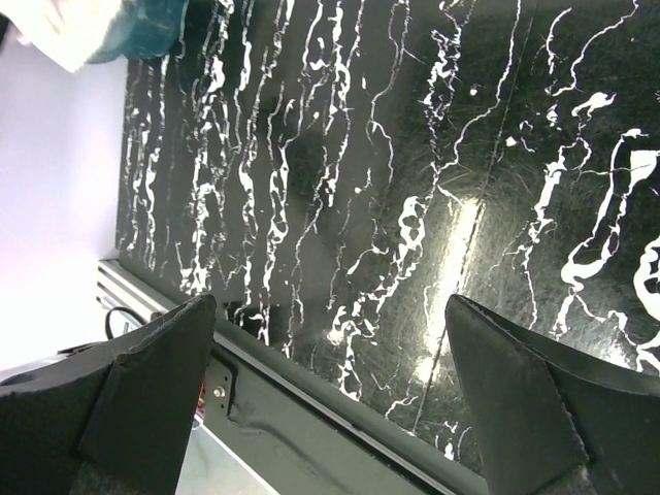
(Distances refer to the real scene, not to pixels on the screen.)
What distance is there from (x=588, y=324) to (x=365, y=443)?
0.231m

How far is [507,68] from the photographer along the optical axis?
0.937 ft

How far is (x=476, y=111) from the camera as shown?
301 mm

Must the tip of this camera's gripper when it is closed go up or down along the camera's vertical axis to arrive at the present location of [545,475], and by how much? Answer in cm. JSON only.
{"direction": "down", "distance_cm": 2.6}

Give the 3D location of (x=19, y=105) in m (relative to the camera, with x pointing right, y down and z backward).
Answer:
(-0.451, -0.210, -0.572)

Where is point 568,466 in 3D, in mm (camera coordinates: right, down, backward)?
(43, 39, -73)

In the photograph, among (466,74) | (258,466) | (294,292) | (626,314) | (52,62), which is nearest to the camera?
(626,314)

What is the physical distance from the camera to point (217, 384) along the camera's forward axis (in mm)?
513

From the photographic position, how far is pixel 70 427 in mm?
68

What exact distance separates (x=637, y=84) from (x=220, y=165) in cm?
41.1

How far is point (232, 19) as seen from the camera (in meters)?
0.465

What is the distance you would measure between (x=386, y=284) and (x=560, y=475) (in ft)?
0.931

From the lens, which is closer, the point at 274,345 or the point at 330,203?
the point at 330,203

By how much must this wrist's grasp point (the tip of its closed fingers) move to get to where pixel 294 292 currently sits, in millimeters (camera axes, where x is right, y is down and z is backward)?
(-40, 24, -282)

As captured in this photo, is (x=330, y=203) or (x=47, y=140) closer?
(x=330, y=203)

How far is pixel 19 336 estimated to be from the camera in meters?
0.670

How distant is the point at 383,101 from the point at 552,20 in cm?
13.5

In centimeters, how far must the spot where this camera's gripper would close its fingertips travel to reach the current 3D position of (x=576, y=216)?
20.4

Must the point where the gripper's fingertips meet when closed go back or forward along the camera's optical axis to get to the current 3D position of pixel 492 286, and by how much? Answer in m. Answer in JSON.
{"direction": "forward", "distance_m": 0.153}

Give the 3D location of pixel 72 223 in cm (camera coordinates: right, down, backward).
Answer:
(-44.0, -4.8, -67.4)

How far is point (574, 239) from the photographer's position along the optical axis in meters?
0.267

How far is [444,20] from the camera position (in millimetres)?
311

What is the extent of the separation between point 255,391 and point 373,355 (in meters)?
0.183

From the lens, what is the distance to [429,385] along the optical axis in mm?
340

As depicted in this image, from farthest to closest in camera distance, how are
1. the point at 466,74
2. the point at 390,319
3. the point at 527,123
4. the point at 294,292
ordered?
1. the point at 294,292
2. the point at 390,319
3. the point at 466,74
4. the point at 527,123

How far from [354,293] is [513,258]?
14.7 cm
